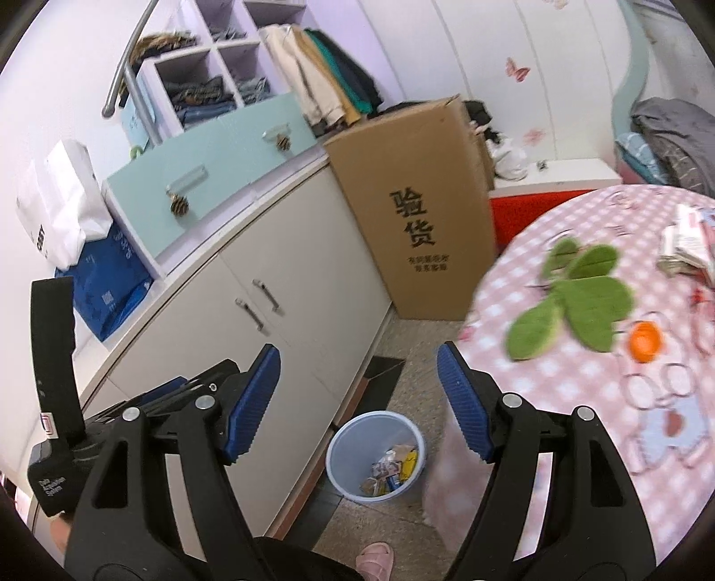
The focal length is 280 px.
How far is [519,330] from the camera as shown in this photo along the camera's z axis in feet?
0.584

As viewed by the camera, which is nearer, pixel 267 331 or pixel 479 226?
pixel 267 331

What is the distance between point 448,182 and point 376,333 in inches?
26.65

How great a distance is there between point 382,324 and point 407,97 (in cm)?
115.0

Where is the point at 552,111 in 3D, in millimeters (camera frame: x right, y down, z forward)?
(952, -805, 928)

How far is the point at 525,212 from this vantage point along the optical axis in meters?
1.029

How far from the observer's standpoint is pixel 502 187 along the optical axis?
1041 mm

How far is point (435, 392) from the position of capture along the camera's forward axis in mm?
895

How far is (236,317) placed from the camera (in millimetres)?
607

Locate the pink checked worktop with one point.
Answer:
(595, 393)

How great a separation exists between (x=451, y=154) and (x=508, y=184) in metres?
0.530

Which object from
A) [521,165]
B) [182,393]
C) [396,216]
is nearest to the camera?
[182,393]

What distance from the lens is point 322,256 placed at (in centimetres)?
87.6

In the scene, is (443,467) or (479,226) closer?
(443,467)

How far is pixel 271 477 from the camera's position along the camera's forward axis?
0.628 meters

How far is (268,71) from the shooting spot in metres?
0.820

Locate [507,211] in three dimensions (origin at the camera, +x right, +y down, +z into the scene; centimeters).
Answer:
(65.4, -28.0, 106.7)

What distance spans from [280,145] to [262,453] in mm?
948
